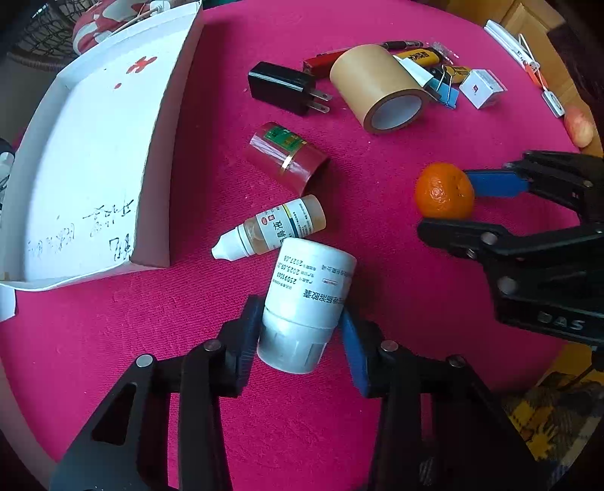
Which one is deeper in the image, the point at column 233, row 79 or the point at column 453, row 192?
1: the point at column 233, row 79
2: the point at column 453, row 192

1

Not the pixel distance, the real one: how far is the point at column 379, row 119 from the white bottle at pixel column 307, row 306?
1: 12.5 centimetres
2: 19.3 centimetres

1

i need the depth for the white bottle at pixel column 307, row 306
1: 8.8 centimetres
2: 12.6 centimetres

1

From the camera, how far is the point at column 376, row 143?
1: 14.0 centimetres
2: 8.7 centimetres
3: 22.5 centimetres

1

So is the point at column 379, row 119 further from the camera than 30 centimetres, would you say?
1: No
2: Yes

1

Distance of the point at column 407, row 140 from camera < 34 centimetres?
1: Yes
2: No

1

